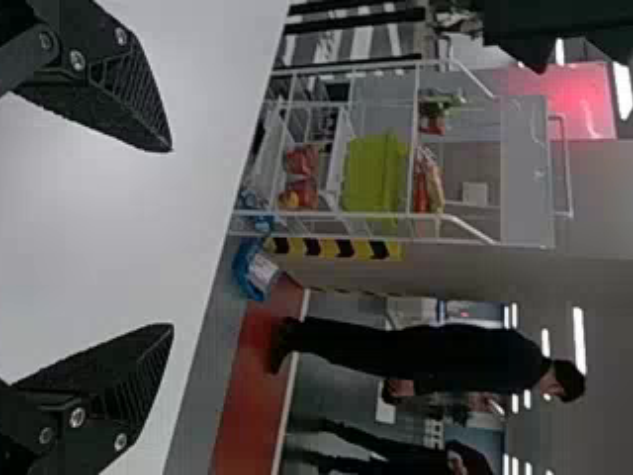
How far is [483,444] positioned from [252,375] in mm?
6438

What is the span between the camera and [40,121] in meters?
0.340

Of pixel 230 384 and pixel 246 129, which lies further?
pixel 230 384

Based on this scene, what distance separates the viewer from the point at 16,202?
0.325 meters

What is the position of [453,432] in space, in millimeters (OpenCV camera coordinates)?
(2437, 3454, 7496)

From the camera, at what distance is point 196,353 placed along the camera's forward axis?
1982mm

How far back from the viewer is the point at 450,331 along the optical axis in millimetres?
2402

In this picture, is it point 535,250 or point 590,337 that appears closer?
point 535,250

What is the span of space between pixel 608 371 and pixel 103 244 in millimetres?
5440

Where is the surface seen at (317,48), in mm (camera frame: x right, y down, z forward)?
(10, -1461, 3307)

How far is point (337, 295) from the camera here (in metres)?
3.866

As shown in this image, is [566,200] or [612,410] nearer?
[566,200]

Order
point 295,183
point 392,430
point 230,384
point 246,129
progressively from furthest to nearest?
point 392,430 → point 230,384 → point 295,183 → point 246,129

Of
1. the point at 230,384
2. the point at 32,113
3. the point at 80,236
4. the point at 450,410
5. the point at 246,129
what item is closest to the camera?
the point at 32,113

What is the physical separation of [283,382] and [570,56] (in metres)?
4.814

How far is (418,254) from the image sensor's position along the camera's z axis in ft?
7.496

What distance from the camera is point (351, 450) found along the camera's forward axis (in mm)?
4126

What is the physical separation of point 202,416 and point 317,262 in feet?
3.514

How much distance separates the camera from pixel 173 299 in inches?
19.76

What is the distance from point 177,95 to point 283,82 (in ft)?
6.848

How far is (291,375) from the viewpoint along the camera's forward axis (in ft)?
9.689

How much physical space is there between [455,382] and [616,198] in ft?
4.021

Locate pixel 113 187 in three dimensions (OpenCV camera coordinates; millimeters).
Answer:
(-191, -48, 411)
